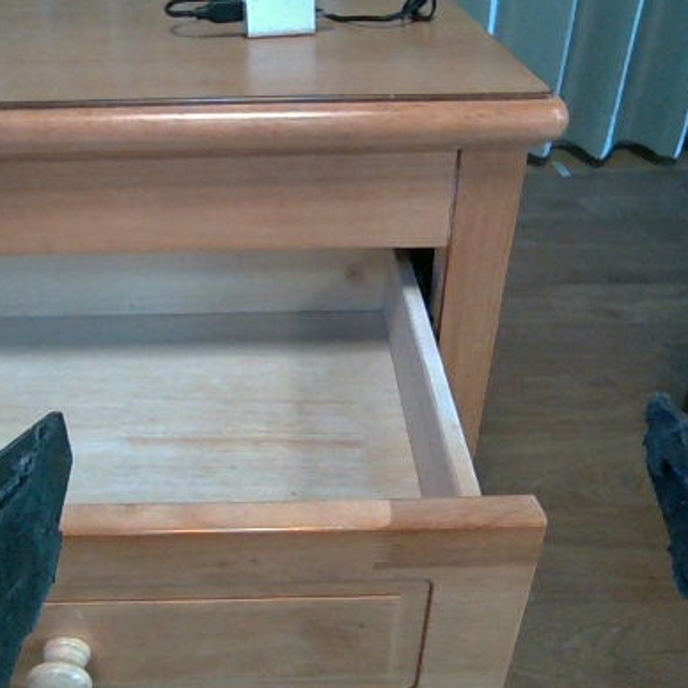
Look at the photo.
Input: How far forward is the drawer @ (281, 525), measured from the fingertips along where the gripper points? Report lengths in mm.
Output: approx. 96 mm
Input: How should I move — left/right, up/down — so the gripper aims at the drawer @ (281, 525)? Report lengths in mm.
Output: 11 mm left, then 133 mm down
